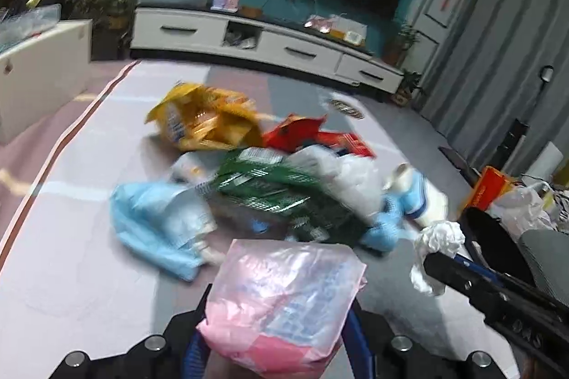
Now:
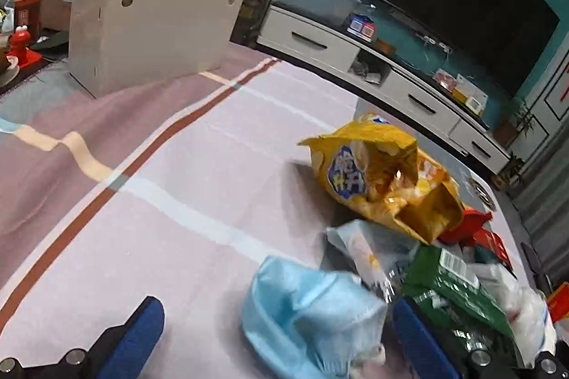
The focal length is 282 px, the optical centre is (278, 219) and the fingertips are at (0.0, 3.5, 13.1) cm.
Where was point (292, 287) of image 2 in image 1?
[130, 195]
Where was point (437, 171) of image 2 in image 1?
[238, 100]
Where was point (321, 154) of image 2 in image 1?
[160, 122]
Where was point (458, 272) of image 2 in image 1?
[258, 157]
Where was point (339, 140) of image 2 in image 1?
[161, 107]
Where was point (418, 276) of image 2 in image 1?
[226, 169]
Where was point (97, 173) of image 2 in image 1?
[23, 189]
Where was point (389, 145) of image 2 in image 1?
[180, 97]
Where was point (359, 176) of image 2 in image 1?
[182, 125]
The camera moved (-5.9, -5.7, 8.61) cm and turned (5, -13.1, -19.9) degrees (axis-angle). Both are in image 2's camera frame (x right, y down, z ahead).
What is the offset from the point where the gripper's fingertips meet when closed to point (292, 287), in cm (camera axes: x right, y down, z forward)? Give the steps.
Match in image 1: (130, 195)
Lens distortion: too large to triangulate
Depth by eye ≈ 11.6 cm
Right of the camera = (x - centre x) * depth / focal length = (292 - 278) * 11.6 / 282 = 0.6 cm
Down from the camera = (y - centre y) * depth / focal length = (287 - 219) * 11.6 / 282 = 2.8 cm
Offset = (right, down, depth) - fingertips = (0.6, 2.8, 11.6) - (0.0, 3.5, 13.1) = (0.6, -0.7, -1.5) cm
Between the fingers? yes
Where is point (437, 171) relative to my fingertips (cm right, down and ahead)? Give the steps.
Match in image 1: (238, 100)
Lens distortion: too large to triangulate
Depth by eye ≈ 18.1 cm
Right of the camera ≈ 11.7 cm
Down from the camera ≈ -3.6 cm
Offset = (right, down, depth) - fingertips = (11.7, -3.6, 18.1) - (0.0, 3.5, 13.1) = (11.7, -7.1, 5.0) cm
Between the fingers? no
